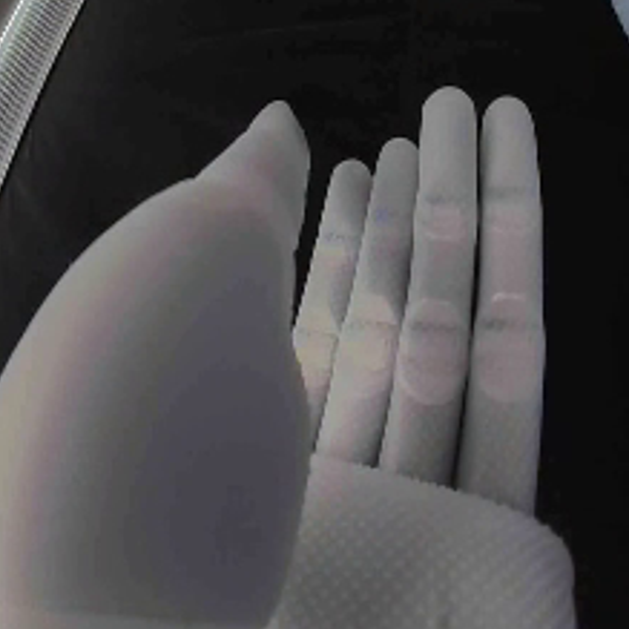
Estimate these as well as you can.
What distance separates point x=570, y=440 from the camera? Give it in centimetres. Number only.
53.9
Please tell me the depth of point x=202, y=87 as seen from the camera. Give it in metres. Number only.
0.864
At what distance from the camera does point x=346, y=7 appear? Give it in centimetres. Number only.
80.2
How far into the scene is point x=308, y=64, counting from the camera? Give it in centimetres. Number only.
79.4
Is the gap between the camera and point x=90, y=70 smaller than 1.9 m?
yep
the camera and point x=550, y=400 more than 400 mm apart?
yep
